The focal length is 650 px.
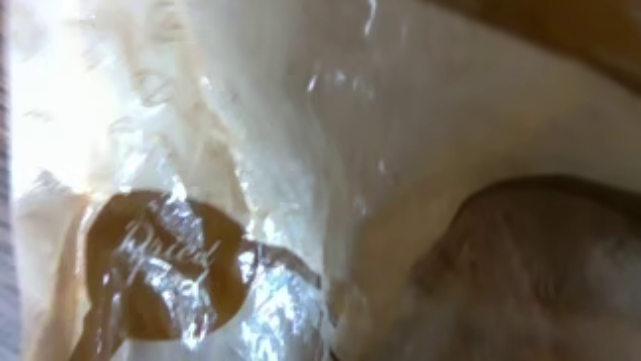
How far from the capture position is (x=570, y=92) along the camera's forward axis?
0.096 meters

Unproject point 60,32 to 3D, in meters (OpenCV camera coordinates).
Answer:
(-0.039, -0.023, 0.106)

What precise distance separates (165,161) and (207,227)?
0.040ft

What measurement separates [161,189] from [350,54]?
3.7 cm

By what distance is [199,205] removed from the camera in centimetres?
10.6

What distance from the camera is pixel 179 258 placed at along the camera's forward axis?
10.7cm

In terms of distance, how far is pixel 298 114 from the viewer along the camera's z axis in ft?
0.324

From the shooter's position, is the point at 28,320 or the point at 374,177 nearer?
the point at 374,177

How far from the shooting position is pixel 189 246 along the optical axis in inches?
4.19

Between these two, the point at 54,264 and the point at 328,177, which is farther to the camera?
the point at 54,264

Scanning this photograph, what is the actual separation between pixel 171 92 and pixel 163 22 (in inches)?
0.41

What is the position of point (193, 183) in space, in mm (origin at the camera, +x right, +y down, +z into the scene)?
(-19, 0, 105)

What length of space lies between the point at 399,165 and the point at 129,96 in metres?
0.043

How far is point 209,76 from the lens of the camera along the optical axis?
10.1cm

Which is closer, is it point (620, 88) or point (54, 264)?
point (620, 88)

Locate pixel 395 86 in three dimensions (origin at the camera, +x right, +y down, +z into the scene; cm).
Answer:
(1.1, -1.4, 9.6)

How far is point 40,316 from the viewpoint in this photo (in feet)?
0.409

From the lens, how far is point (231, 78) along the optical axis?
0.330ft

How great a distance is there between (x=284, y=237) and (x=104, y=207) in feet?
0.101

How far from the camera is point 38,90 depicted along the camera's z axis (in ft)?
0.364

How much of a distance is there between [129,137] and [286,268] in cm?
3.2
